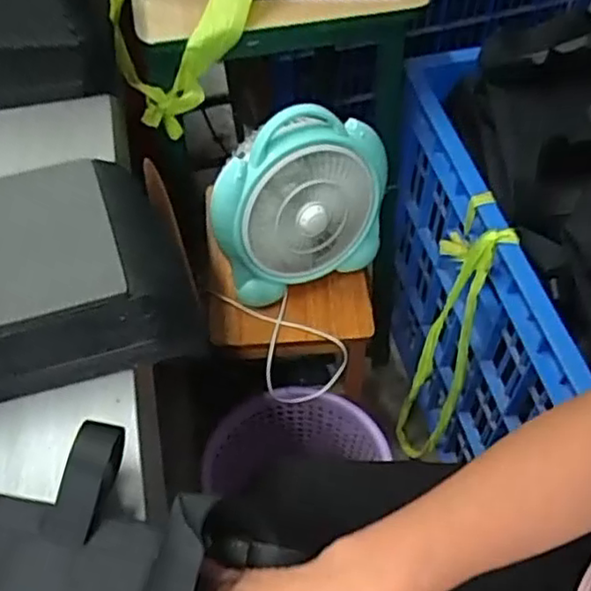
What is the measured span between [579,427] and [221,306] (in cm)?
58.1

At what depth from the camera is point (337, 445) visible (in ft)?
3.425

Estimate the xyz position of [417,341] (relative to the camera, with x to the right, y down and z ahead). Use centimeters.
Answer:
(21.5, 8.5, 118.5)

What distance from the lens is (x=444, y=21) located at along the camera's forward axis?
1603 millimetres

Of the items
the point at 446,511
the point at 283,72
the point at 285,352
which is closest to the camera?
the point at 446,511

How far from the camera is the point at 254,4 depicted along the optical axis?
0.827 meters

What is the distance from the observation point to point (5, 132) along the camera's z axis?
682 mm

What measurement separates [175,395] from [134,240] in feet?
1.538

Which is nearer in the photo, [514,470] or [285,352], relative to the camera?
[514,470]

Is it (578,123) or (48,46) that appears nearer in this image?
(48,46)

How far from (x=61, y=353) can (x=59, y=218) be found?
4.92 inches

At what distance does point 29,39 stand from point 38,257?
0.240 m

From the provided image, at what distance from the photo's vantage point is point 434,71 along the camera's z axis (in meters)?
0.978

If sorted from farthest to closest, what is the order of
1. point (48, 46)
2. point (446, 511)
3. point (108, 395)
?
point (48, 46), point (108, 395), point (446, 511)

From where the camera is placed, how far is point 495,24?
164.2 centimetres

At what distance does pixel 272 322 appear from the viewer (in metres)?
0.908

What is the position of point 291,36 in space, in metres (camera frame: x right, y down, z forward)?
(-0.006, -0.291, 0.805)

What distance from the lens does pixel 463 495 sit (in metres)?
0.372

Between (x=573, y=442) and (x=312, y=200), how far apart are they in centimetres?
53.1

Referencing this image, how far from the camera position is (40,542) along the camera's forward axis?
0.393m

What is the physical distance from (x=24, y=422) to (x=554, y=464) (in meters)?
0.373

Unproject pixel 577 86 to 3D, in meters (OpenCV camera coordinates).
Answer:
(0.337, -0.245, 0.852)

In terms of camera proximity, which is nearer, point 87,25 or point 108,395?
point 108,395
